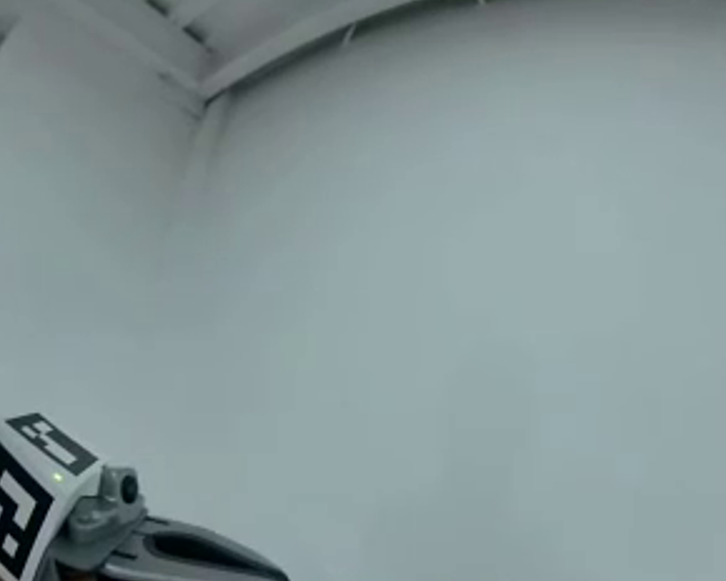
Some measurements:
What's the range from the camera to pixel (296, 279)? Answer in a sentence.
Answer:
In this image, the depth of pixel (296, 279) is roughly 1.44 m.
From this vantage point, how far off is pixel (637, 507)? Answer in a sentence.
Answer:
In this image, the depth of pixel (637, 507) is roughly 0.61 m.
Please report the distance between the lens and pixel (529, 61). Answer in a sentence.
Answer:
Pixel (529, 61) is at a depth of 1.23 m.
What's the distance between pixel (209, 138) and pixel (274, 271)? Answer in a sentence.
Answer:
The straight-line distance between pixel (209, 138) and pixel (274, 271) is 1.05 m.
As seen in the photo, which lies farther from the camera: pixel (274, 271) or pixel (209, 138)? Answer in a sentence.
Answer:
In this photo, of pixel (274, 271) and pixel (209, 138), the more distant one is pixel (209, 138).
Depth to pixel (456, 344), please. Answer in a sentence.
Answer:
The photo places pixel (456, 344) at a depth of 1.01 m.
